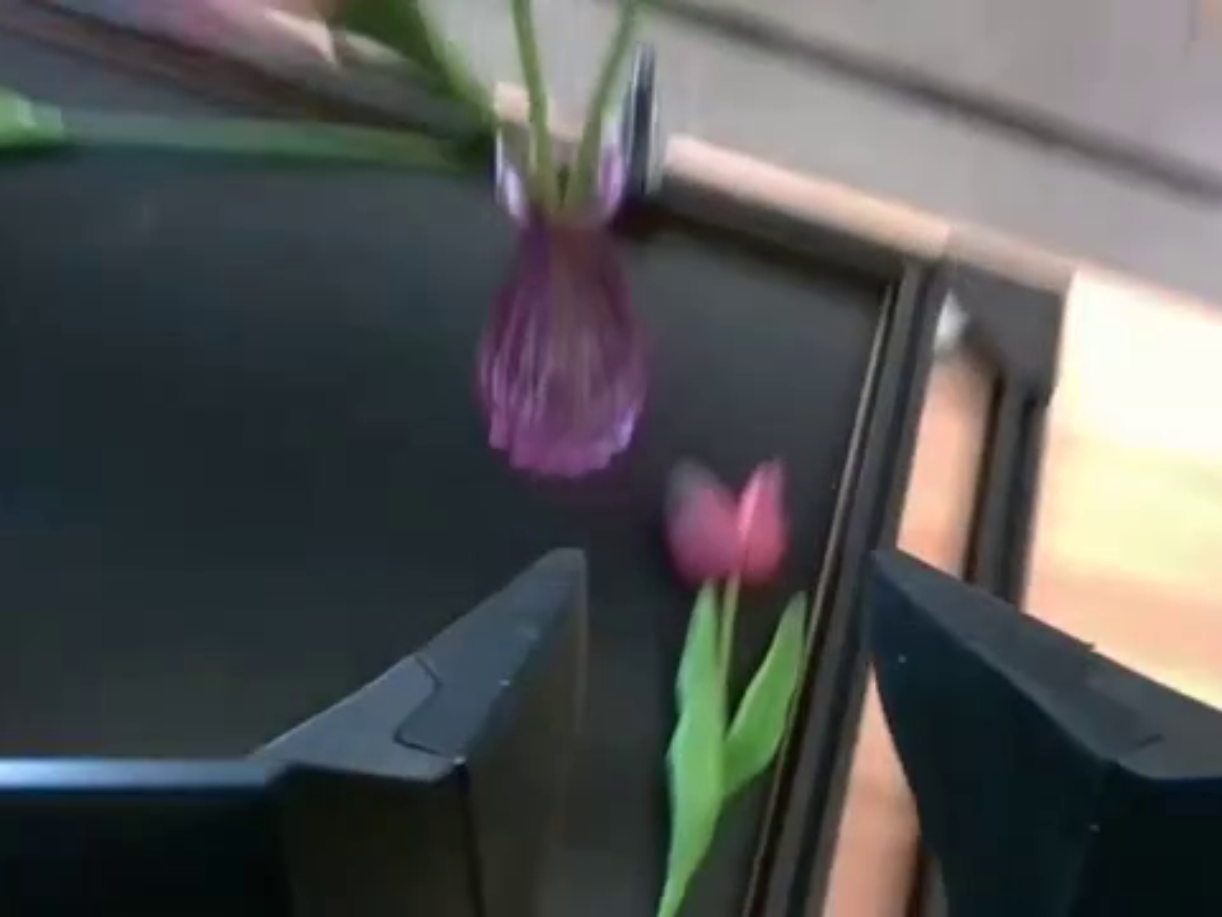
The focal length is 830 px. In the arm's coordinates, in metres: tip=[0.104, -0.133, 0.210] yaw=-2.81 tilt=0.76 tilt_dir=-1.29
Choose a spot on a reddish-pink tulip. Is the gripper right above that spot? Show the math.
Reddish-pink tulip: at (726, 520)
Where the gripper would land: (668, 726)
Gap right in the picture ≈ 0.021 m
Gap up in the picture ≈ 0.073 m
Picture right, in the arm's axes = (cos(yaw), sin(yaw)) = (cos(-2.81), sin(-2.81)) = (-0.946, -0.326)
Picture up, in the arm's axes = (-sin(yaw), cos(yaw)) = (0.326, -0.946)
Move = gap right × picture right + gap up × picture up = 0.021 × (-0.946, -0.326) + 0.073 × (0.326, -0.946) = (0.004, -0.076) m
Goal = tip + move = (0.104, -0.133) + (0.004, -0.076) = (0.108, -0.209) m
Length of the move = √(0.004² + (-0.076)²) = 0.076 m
Lined up (within 0.02 m)? 0.076 ≥ 0.02, so no
